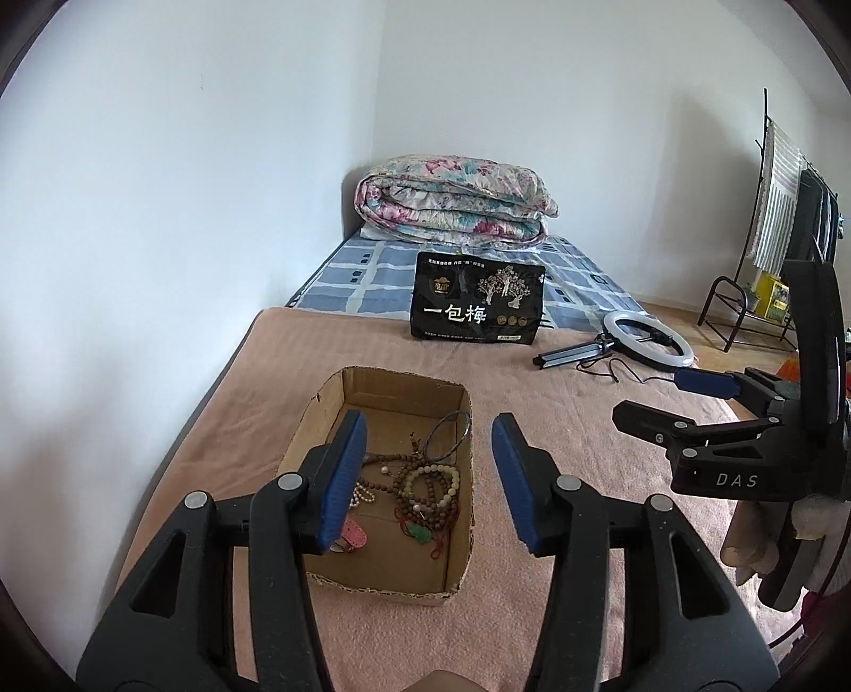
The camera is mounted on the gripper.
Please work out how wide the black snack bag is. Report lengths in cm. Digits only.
14.7
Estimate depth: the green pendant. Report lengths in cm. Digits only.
27.6
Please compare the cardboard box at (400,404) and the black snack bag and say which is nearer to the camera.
cardboard box
